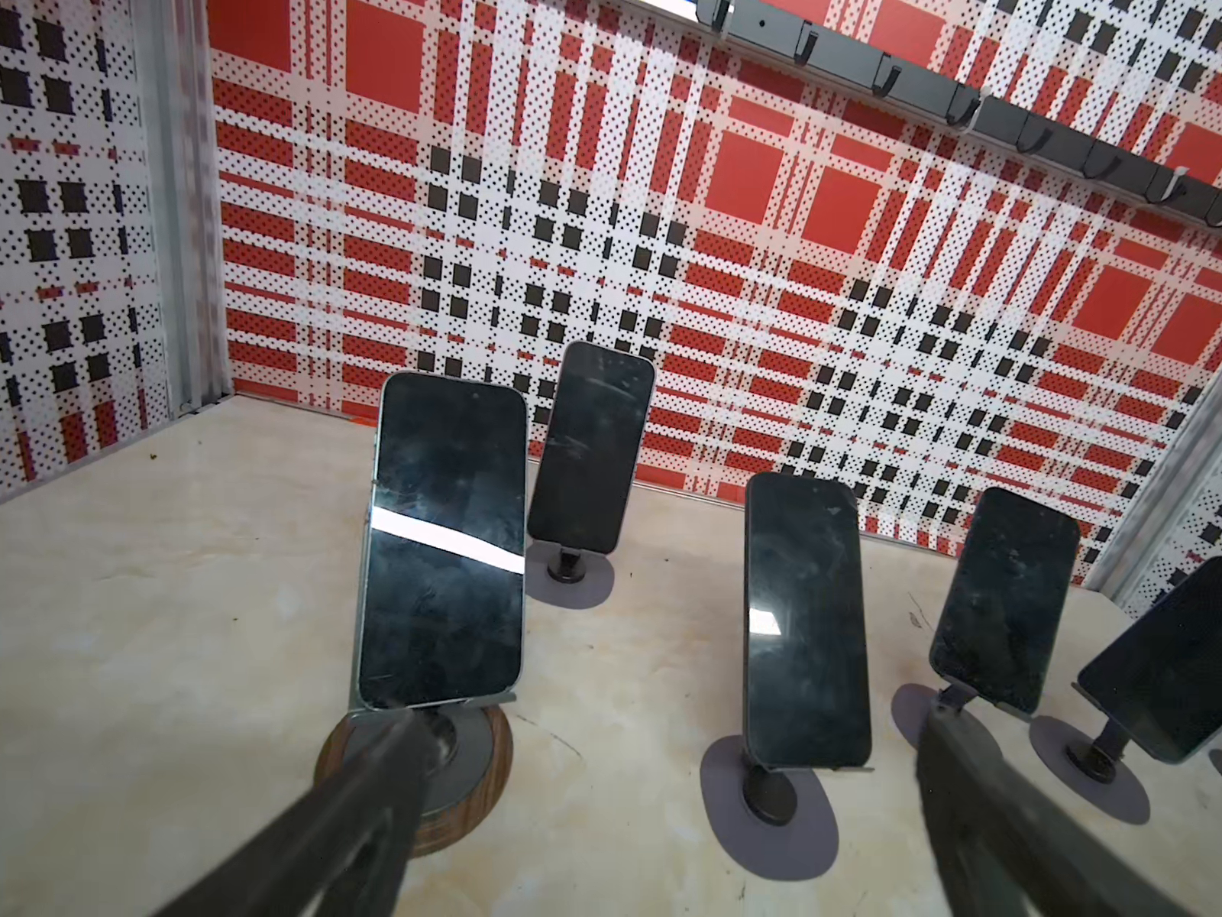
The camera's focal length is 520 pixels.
Keeping the black phone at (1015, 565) where it is, which way must the phone stand at (465, 778) be moved to reach it, right or left?
A. left
B. right
Answer:
B. right
Relative to the photo, should the black phone be pushed down or up so it arrives at the phone stand at (465, 778)?
A. down
B. up
Answer:
A. down
